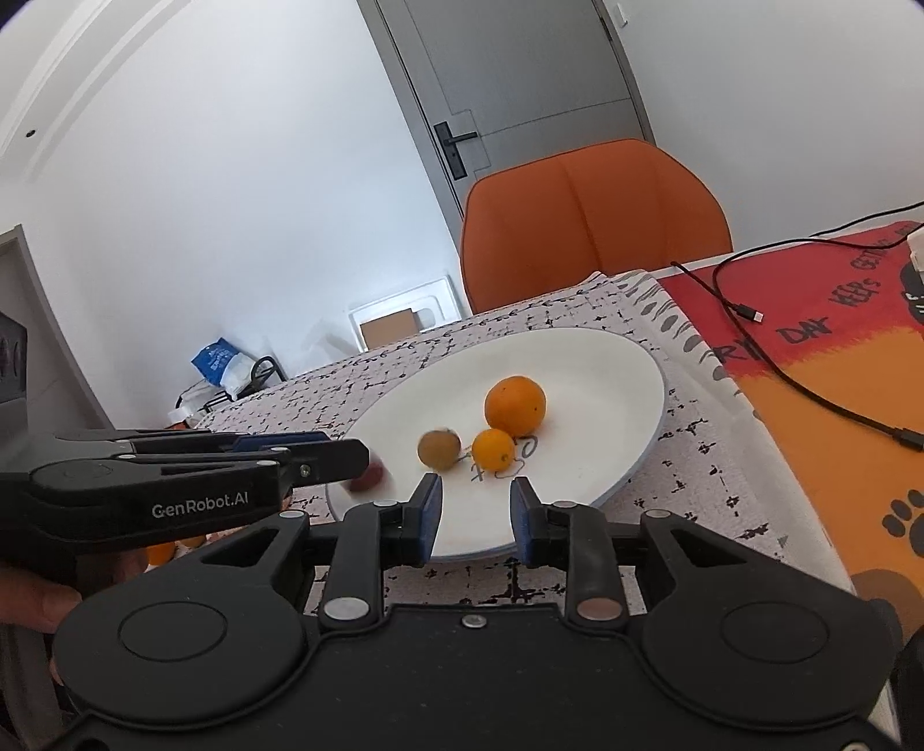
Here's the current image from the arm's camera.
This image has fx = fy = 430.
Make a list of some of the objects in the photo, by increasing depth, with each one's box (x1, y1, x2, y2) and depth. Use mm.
1. orange fruit: [471, 429, 516, 472], 240 mm
2. orange fruit: [485, 376, 546, 438], 254 mm
3. brown round fruit: [418, 429, 461, 472], 255 mm
4. white plate: [327, 328, 665, 561], 256 mm
5. orange chair: [461, 140, 732, 313], 706 mm
6. gray door: [367, 0, 645, 220], 1334 mm
7. brown cardboard box: [360, 308, 419, 350], 1769 mm

